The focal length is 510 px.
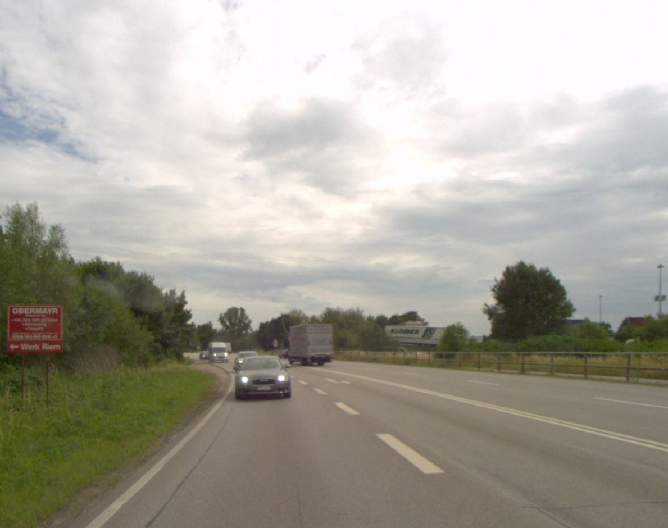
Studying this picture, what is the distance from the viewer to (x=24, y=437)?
742 centimetres

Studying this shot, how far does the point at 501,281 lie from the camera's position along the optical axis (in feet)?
234

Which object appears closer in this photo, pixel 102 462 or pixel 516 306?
pixel 102 462

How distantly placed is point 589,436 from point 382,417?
445 cm

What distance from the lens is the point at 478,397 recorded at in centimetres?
1615

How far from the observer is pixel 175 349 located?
2246 inches

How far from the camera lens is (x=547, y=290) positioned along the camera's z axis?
222ft

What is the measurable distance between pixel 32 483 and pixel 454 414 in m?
9.31

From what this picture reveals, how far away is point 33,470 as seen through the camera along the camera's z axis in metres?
6.21

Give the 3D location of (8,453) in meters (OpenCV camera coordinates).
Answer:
(-4.83, 2.75, 6.75)

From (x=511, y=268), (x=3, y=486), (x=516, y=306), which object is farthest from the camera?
(x=511, y=268)

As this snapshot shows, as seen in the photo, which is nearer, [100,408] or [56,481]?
[56,481]

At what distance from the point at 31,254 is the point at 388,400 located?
14463mm

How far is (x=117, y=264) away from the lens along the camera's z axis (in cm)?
4350

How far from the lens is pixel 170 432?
10.0 m

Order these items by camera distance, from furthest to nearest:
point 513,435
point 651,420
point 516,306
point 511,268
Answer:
point 511,268 → point 516,306 → point 651,420 → point 513,435

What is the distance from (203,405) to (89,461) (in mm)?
9057

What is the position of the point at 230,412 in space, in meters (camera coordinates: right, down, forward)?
(-2.95, 4.16, 13.71)

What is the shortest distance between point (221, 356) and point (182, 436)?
5653 centimetres

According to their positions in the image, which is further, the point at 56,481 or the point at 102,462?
the point at 102,462

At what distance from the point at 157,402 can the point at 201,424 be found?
3597 mm

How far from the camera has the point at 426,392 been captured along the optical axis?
1815 centimetres

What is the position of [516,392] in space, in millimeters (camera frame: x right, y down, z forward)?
(6015, 4367, 17346)
